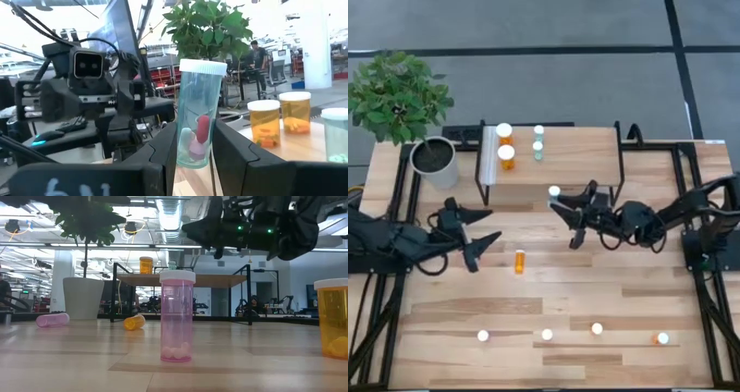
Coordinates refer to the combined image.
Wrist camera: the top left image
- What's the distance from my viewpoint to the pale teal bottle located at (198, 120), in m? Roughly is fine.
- 0.10 m or so.
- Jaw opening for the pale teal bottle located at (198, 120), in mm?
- Looks like 21 mm.
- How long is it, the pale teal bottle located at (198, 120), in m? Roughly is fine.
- Maybe 0.06 m.
